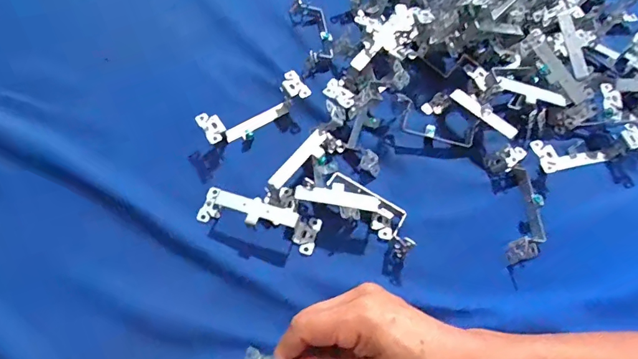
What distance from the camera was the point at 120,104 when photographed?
41.4 centimetres

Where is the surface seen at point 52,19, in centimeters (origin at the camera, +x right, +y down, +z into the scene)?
(-28.7, -17.2, 45.8)

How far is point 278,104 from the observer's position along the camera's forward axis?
16.86 inches

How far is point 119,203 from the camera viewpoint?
373 mm

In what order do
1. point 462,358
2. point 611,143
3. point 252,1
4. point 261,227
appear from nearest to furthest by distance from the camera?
1. point 462,358
2. point 261,227
3. point 611,143
4. point 252,1

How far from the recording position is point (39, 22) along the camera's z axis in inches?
18.00

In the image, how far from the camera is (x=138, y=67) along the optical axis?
0.432 meters

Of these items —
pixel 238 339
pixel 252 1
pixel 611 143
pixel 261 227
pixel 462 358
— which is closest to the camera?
pixel 462 358

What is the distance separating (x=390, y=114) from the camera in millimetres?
427

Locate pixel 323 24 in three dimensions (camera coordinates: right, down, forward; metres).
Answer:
(0.005, -0.172, 0.475)

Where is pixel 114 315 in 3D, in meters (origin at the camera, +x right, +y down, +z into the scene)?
(-0.158, 0.105, 0.330)

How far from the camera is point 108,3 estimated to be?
468 millimetres

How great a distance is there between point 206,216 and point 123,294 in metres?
0.089

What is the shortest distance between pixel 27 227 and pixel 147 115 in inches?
5.50

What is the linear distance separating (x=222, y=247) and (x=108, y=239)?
96mm

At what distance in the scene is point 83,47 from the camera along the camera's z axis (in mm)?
444

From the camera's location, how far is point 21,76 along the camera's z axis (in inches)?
16.80

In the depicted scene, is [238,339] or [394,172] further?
[394,172]

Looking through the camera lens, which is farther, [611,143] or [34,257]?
[611,143]

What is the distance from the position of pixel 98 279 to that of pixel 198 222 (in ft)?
0.291

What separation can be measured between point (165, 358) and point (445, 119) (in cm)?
33.1

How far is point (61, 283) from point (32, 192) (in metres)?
0.088

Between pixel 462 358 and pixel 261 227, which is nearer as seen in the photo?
pixel 462 358
